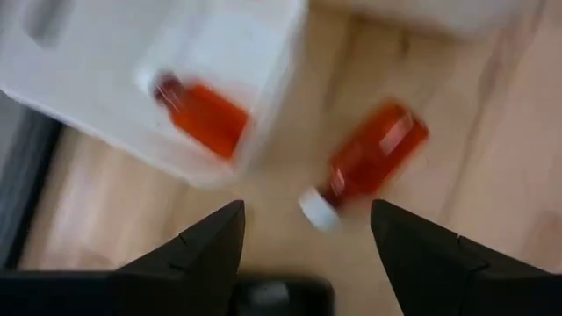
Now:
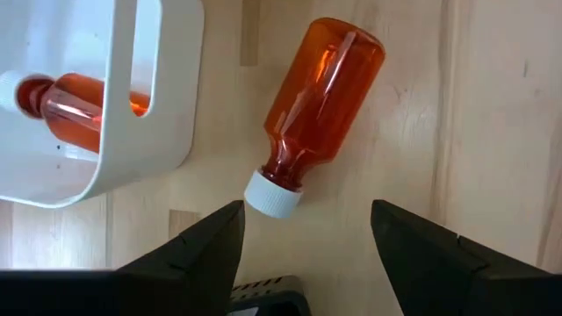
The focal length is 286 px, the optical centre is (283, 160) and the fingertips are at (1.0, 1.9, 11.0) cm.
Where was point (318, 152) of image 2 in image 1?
[363, 188]
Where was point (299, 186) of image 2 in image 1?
[341, 206]
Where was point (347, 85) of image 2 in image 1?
[396, 150]
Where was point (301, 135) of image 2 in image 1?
[353, 173]
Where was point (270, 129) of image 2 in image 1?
[334, 163]
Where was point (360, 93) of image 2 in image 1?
[403, 157]
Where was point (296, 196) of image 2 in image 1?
[338, 214]
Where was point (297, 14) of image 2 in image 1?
[372, 85]
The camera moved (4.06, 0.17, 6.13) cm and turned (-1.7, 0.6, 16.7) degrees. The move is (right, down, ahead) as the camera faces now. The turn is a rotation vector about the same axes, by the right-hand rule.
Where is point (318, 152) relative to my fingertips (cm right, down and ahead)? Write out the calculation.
Match in image 1: (363, 188)
Lens distortion: small
Corrected for the turn = (363, 188) rotated by (1.7, -0.6, -16.7) degrees = (363, 156)
Disparity in x = 363 - 318 = 45 px
Pixels from centre = 363 - 283 = 80 px
Depth = (focal length * move right - pixels from centre * move ahead) / disparity = (286 * 4.06 - 80 * 6.13) / 45 = (1161.16 - 490.4) / 45 = 670.76 / 45 = 14.9 cm
Right of the camera = (x - centre x) * depth / focal length = (318 - 283) * 14.9 / 286 = 1.8 cm
Down from the camera = (y - centre y) * depth / focal length = (152 - 160) * 14.9 / 286 = -0.4 cm
From the fingertips = (right, down, depth) - fingertips = (1.8, -0.4, 14.9) - (1.0, 1.9, 11.0) = (0.8, -2.3, 3.9) cm
Would the fingertips close on that exact spot? no
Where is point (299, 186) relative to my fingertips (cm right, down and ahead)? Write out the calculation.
Match in image 1: (341, 206)
Lens distortion: small
Corrected for the turn = (341, 206) rotated by (1.7, -0.6, -16.7) degrees = (347, 179)
Disparity in x = 347 - 299 = 48 px
Pixels from centre = 347 - 283 = 64 px
Depth = (focal length * move right - pixels from centre * move ahead) / disparity = (286 * 4.06 - 64 * 6.13) / 48 = (1161.16 - 392.32) / 48 = 768.84 / 48 = 16.0 cm
Right of the camera = (x - centre x) * depth / focal length = (299 - 283) * 16.0 / 286 = 0.9 cm
Down from the camera = (y - centre y) * depth / focal length = (186 - 160) * 16.0 / 286 = 1.5 cm
From the fingertips = (right, down, depth) - fingertips = (0.9, 1.5, 16.0) - (1.0, 1.9, 11.0) = (-0.1, -0.4, 5.0) cm
Would the fingertips close on that exact spot? no
